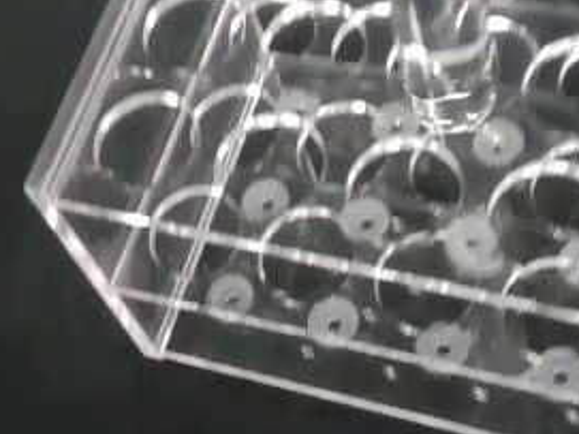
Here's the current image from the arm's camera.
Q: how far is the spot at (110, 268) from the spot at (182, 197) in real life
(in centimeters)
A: 2.5cm
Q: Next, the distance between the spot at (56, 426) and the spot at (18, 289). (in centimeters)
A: 3.6cm
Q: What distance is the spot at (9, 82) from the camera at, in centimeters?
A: 33.3cm
